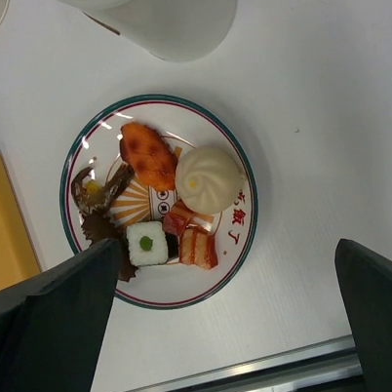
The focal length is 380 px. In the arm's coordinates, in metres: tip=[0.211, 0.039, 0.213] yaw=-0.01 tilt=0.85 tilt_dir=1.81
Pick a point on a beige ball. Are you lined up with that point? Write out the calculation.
Beige ball: at (213, 180)
Going straight down, the gripper lands at: (292, 207)
Error right in the picture ≈ -0.058 m
Error up in the picture ≈ 0.025 m
Picture right, in the arm's axes = (cos(yaw), sin(yaw)) = (cos(-0.01), sin(-0.01)) = (1.000, -0.010)
Picture up, in the arm's axes = (-sin(yaw), cos(yaw)) = (0.010, 1.000)
Move = error right * picture right + error up * picture up = -0.058 * (1.000, -0.010) + 0.025 * (0.010, 1.000) = (-0.058, 0.026) m
Goal = tip + move = (0.211, 0.039) + (-0.058, 0.026) = (0.153, 0.065) m
Length of the move = sqrt((-0.058)^2 + 0.026^2) = 0.064 m
Lined up (within 0.02 m)? 0.064 >= 0.02, so no
